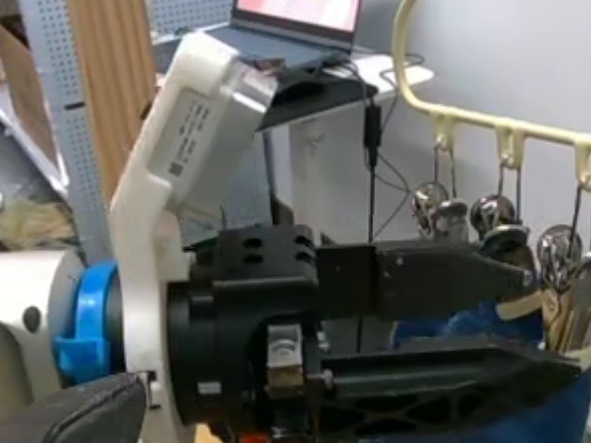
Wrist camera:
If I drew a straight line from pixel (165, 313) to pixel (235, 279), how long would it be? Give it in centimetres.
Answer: 2.0 centimetres.
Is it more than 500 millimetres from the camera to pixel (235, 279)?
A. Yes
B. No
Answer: B
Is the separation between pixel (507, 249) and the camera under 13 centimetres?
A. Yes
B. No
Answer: B
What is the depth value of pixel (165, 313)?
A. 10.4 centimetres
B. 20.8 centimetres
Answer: B
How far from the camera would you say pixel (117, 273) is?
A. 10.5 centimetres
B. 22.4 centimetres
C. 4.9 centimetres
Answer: B
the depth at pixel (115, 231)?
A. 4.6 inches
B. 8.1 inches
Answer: B
